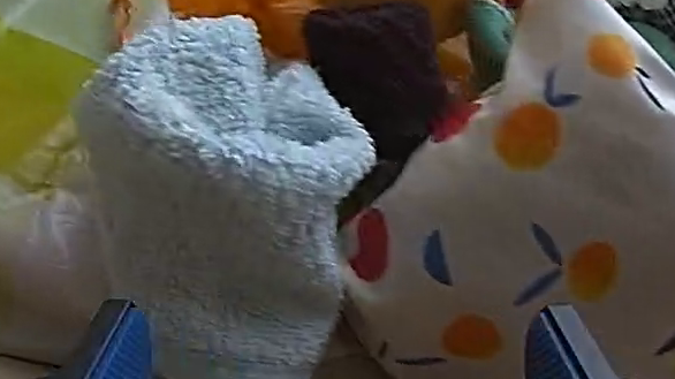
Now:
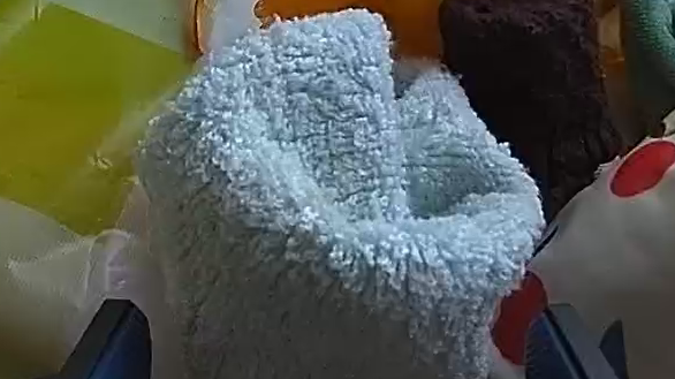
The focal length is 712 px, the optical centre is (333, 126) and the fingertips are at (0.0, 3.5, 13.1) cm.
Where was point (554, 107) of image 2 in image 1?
[397, 93]
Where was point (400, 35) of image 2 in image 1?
[269, 36]
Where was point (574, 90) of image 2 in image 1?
[412, 79]
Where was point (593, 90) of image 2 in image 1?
[430, 79]
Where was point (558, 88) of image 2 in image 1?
[398, 77]
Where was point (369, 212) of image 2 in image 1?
[230, 131]
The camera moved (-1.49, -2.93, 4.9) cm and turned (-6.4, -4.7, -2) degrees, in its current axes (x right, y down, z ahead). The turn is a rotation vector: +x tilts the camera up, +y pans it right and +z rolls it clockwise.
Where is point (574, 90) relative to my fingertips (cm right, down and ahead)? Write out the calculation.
Match in image 1: (412, 79)
Lens distortion: too large to triangulate
Depth by eye ~ 16.2 cm
Right of the camera ~ 5.7 cm
Down from the camera ~ -0.9 cm
Offset = (right, down, depth) - fingertips = (5.7, -0.9, 16.2) - (0.0, 3.5, 13.1) = (5.7, -4.4, 3.1) cm
Between the fingers? no
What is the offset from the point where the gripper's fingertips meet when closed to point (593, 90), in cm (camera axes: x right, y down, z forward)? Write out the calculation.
Match in image 1: (430, 79)
Lens distortion: too large to triangulate
Depth by eye ~ 16.6 cm
Right of the camera ~ 6.4 cm
Down from the camera ~ -0.9 cm
Offset = (right, down, depth) - fingertips = (6.4, -0.9, 16.6) - (0.0, 3.5, 13.1) = (6.4, -4.4, 3.5) cm
Between the fingers? no
